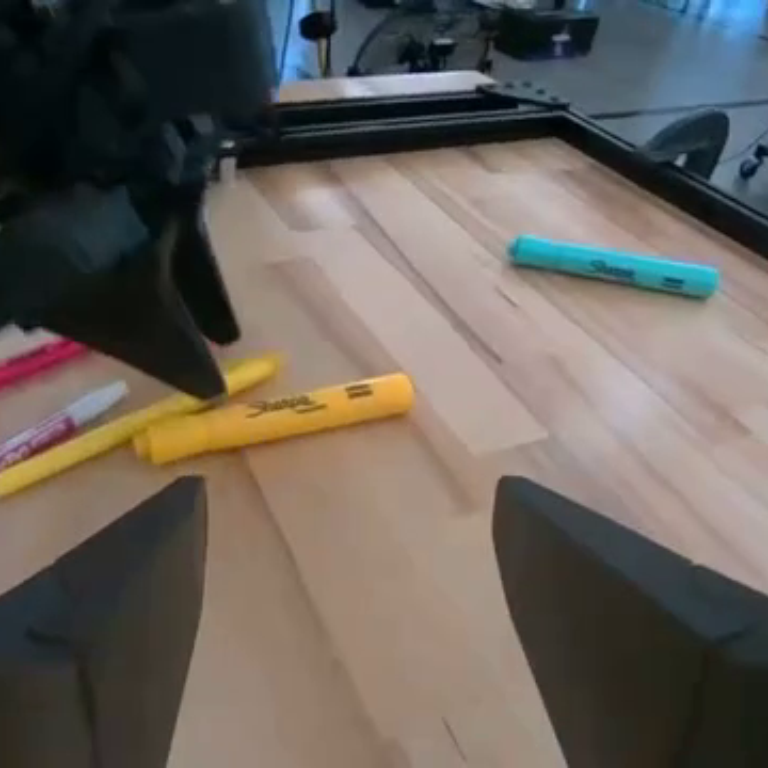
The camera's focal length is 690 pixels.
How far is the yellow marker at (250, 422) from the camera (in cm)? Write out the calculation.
Physical size ≈ 12.2 cm
Opposite edges: (135, 446), (413, 389)
Size in the image = √((413 - 135)² + (446 - 389)²) = 284 px
Distance = focal length × physical size / size in the image = 690 × 12.2 / 284 = 29.6 cm
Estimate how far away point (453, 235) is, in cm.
44.9
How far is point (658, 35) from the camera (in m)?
4.368
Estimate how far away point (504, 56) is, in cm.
372.2
